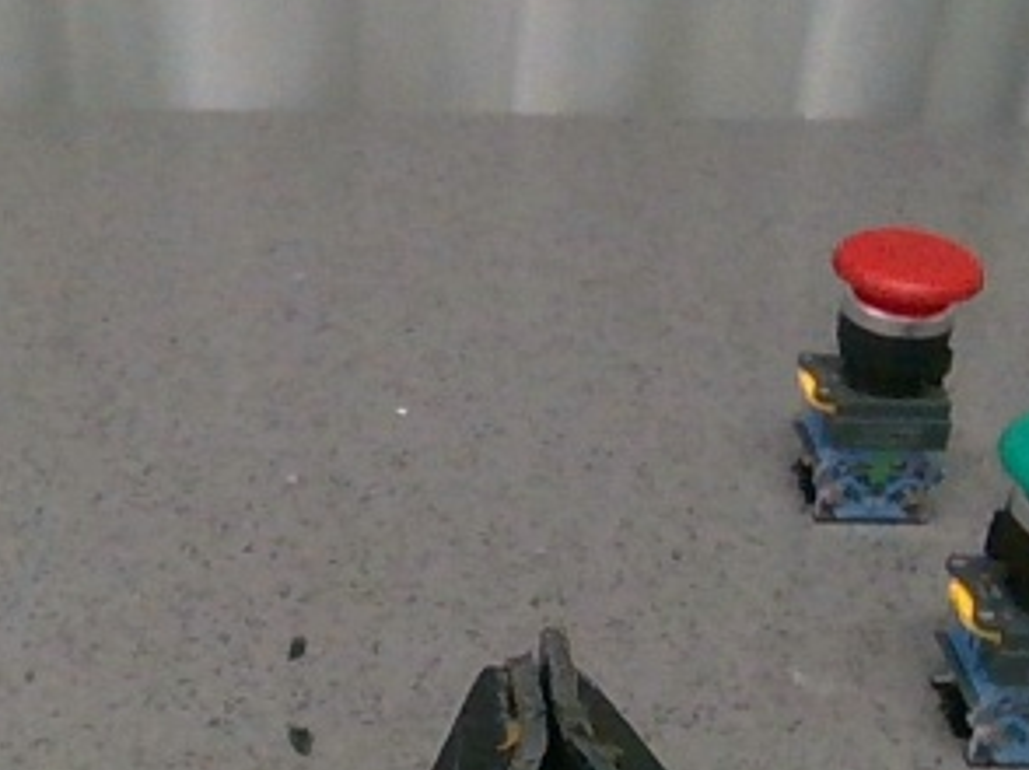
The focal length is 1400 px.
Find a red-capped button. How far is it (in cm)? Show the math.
Pixel: (908, 271)
Endpoints: (841, 273), (981, 273)
Span in the image = 981 − 841 = 140 px
Physical span ≈ 3.6 cm
Depth = focal length × physical span ÷ span in the image = 1400 × 3.6 ÷ 140 = 36.0 cm
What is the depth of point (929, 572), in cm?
37.3
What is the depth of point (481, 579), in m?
0.370
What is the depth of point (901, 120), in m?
0.714
